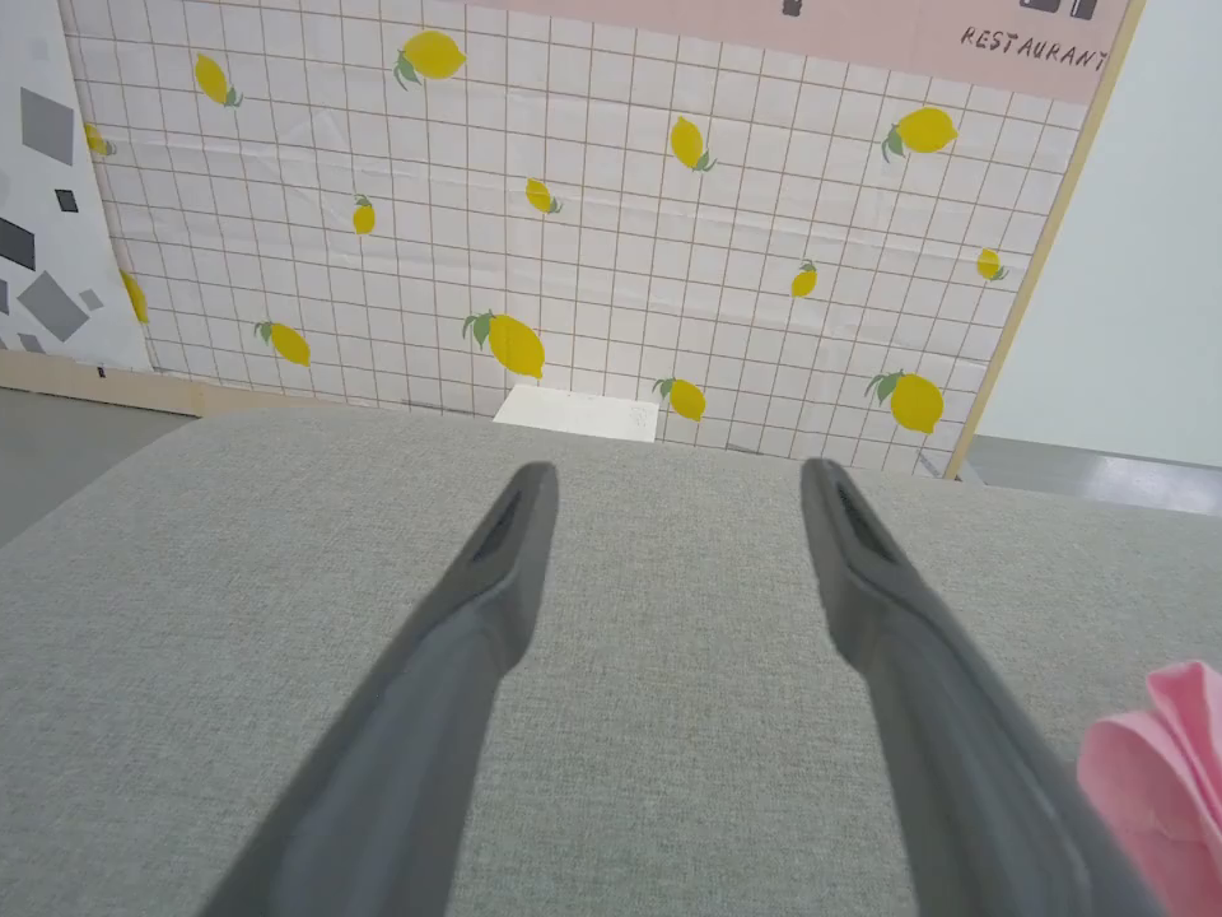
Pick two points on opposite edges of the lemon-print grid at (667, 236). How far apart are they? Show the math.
True size ≈ 123.1 cm
Endpoints: (103, 166), (1020, 280)
Size in pixels = √((1020 - 103)² + (280 - 166)²) = 924 px
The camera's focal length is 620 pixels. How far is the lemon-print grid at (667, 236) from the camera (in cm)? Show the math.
Depth = focal length · true size / size in pixels = 620 · 123.1 / 924 = 82.6 cm
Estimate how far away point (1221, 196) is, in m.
0.90
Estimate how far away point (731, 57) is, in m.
0.71
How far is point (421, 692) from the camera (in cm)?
6.8
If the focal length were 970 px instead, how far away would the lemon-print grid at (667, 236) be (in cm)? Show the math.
Depth = focal length · true size / size in pixels = 970 · 123.1 / 924 = 129.2 cm
